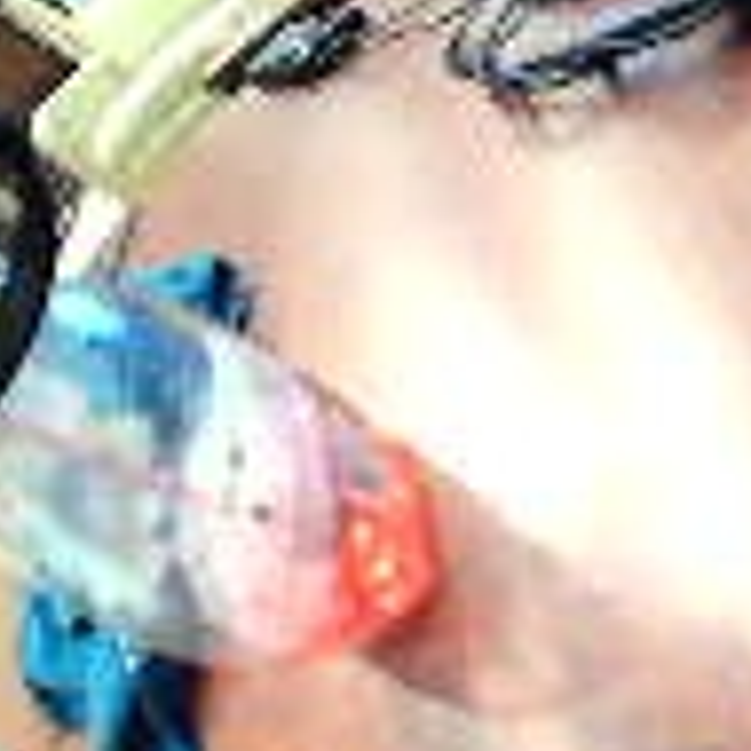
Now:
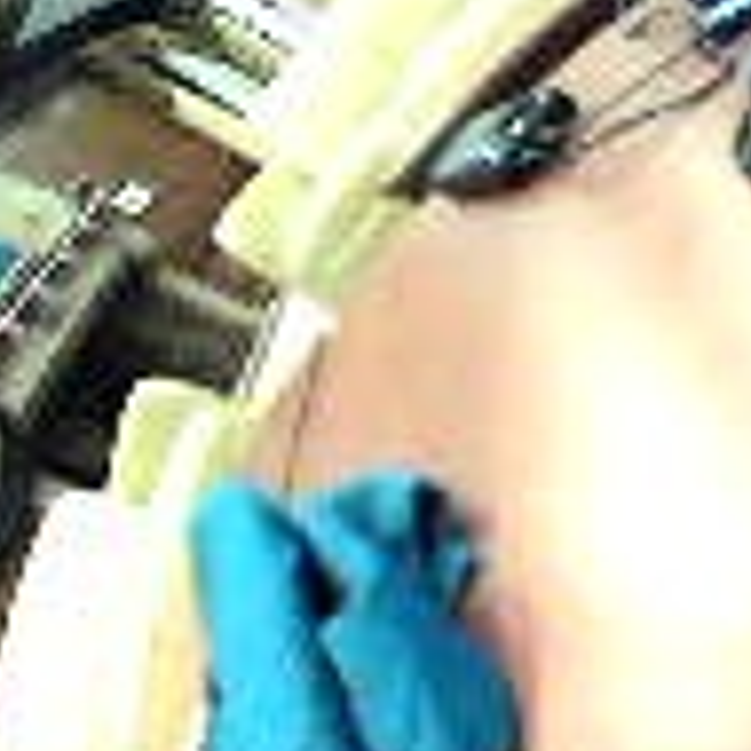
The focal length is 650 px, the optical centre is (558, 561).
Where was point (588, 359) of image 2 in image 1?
[337, 186]
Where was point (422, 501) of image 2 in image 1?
[218, 272]
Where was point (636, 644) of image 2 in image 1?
[341, 322]
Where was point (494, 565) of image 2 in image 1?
[260, 311]
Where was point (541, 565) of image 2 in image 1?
[292, 302]
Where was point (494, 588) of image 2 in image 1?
[259, 325]
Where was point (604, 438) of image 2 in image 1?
[339, 227]
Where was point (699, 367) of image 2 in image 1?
[400, 180]
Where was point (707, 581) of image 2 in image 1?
[382, 281]
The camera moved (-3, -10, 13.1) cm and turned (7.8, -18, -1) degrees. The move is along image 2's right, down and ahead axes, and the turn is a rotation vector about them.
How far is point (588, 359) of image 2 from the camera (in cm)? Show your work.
Match in image 1: (337, 186)
Lens distortion: too large to triangulate
Estimated depth: about 27.7 cm
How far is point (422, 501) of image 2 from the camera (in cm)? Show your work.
Match in image 1: (218, 272)
Lens distortion: too large to triangulate
Estimated depth: about 29.4 cm
